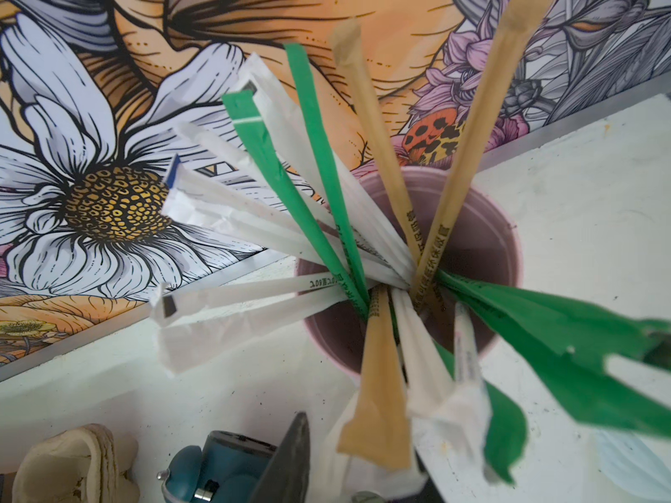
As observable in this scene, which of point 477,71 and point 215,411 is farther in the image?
point 215,411

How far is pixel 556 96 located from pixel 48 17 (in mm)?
385

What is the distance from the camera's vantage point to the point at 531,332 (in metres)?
0.07

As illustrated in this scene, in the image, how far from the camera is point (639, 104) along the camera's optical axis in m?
0.27

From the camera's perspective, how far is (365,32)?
185 mm

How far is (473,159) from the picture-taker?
0.11 m

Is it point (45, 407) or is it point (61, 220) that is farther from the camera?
point (45, 407)

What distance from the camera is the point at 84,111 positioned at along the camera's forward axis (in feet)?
0.60

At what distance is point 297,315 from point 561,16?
279mm

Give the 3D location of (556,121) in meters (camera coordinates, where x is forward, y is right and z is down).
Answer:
(0.306, 0.241, -0.132)

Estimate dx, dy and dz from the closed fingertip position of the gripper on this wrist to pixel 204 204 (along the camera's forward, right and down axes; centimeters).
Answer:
(2.0, -5.3, -7.2)

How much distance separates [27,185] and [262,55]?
0.630 feet

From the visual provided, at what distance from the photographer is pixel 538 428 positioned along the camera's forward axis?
0.21 meters

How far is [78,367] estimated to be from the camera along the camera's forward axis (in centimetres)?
38.2

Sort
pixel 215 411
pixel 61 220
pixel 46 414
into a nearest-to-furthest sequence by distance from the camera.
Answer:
pixel 61 220
pixel 215 411
pixel 46 414

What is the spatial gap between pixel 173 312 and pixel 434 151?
288mm

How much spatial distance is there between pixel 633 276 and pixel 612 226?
1.75 inches

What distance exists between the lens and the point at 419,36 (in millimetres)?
197

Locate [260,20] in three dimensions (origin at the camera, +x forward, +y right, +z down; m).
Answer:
(0.167, -0.042, -0.121)

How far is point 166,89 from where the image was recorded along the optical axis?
0.18 meters

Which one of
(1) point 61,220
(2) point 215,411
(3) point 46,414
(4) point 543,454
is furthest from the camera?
(3) point 46,414

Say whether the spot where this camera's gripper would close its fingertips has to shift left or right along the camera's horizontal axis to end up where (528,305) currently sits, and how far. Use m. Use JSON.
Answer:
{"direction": "right", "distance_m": 0.049}

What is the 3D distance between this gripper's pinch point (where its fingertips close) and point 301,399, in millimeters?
202

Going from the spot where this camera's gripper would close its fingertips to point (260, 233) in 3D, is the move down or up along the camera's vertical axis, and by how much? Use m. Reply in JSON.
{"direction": "up", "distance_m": 0.062}

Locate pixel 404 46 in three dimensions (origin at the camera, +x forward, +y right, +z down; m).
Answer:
(0.200, 0.048, -0.132)

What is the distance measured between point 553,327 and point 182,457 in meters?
0.25
